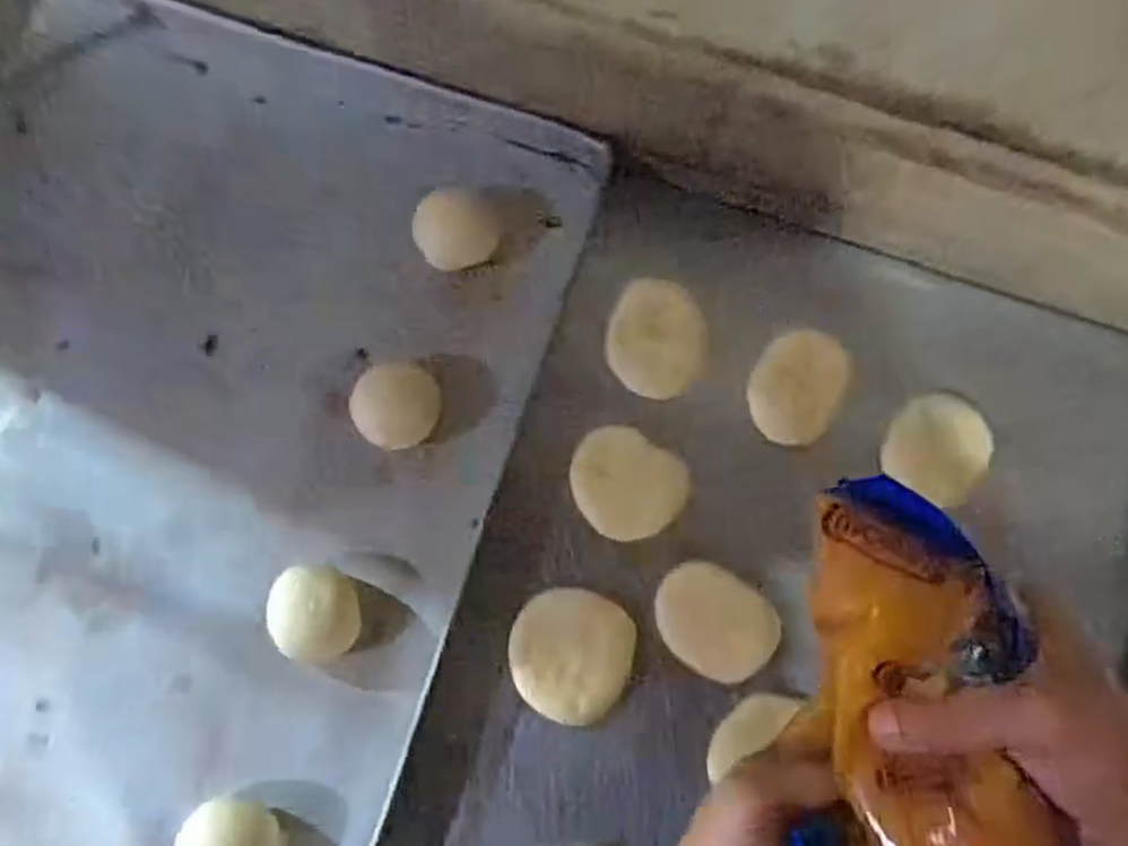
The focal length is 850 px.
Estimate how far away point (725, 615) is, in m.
0.513
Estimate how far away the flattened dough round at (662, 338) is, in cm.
55.5
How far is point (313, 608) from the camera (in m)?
0.492
